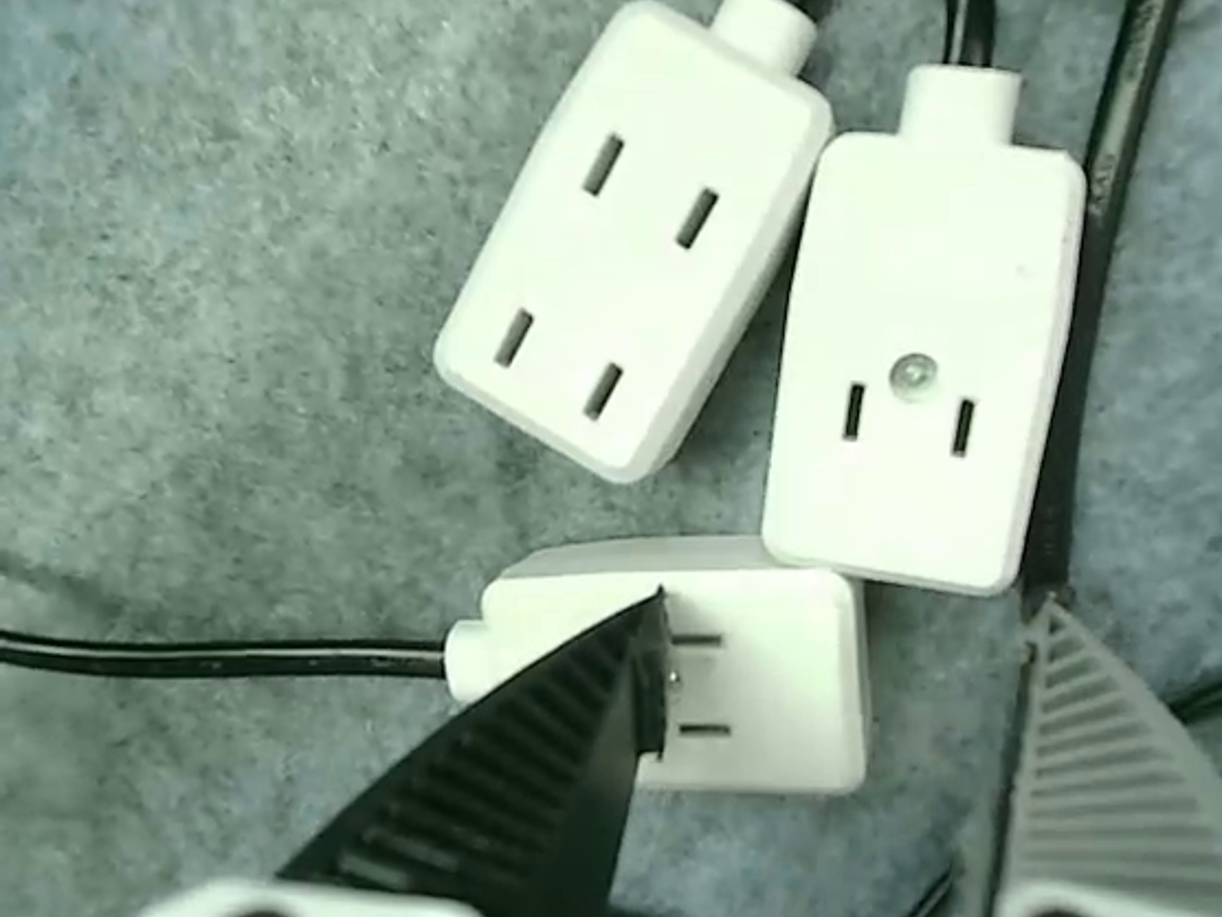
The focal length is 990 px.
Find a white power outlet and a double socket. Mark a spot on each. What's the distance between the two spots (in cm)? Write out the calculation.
White power outlet: pixel (924, 359), depth: about 10.5 cm
Double socket: pixel (634, 238), depth: about 10.5 cm
Gap across the image: about 3.3 cm
Depth gap = 10.5 - 10.5 = 0.0 cm
Straight-line distance = sqrt(gap across the image^2 + depth gap^2) = sqrt(3.3^2 + 0.0^2) = 3.3 cm
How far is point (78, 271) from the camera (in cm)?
14.3
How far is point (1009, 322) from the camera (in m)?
0.10
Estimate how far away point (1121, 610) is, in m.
0.13
